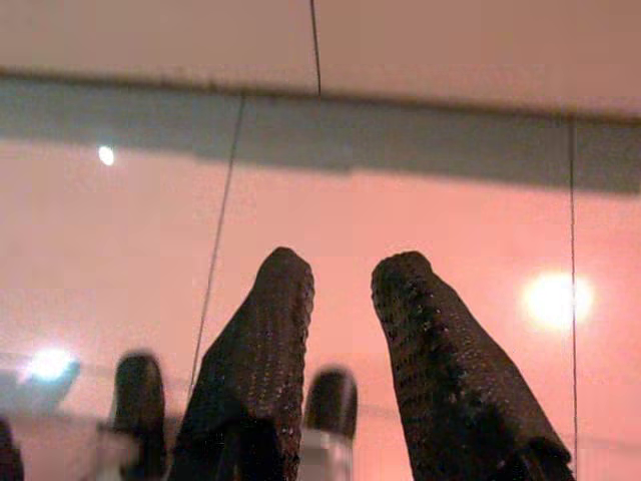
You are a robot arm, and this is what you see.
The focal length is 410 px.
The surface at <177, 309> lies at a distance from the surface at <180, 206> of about 6.8 inches.
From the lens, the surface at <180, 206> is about 27.3 inches away.
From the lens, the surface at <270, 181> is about 27.1 inches away.
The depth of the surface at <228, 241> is 26.4 inches.
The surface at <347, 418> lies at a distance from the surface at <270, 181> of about 15.2 inches.
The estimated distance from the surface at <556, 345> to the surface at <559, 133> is 13.8 inches.
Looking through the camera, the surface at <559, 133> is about 27.1 inches away.
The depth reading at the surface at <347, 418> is 22.0 inches.
